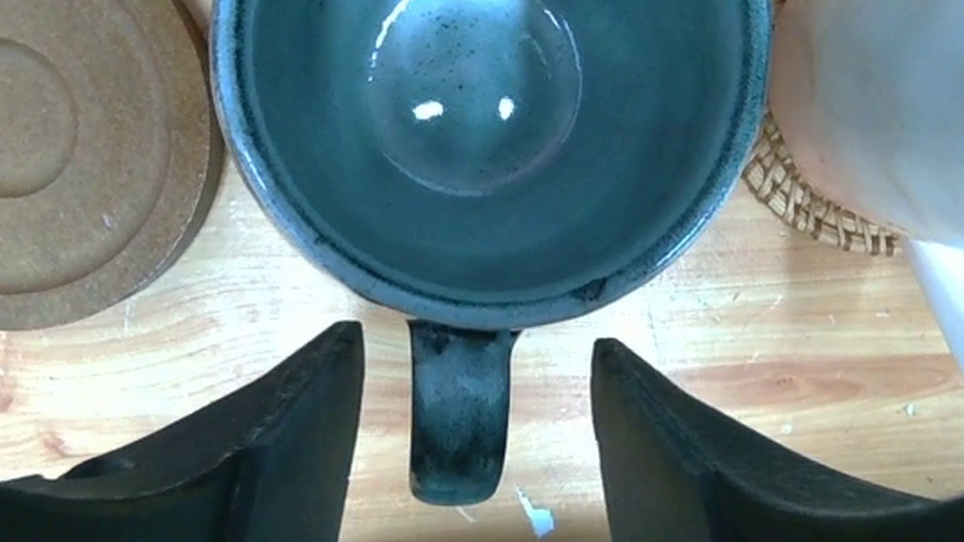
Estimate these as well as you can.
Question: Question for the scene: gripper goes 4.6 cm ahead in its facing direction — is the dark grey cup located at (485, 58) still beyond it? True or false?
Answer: False.

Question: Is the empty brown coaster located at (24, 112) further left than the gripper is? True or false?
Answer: True.

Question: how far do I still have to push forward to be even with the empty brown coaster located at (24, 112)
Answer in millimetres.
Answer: 61

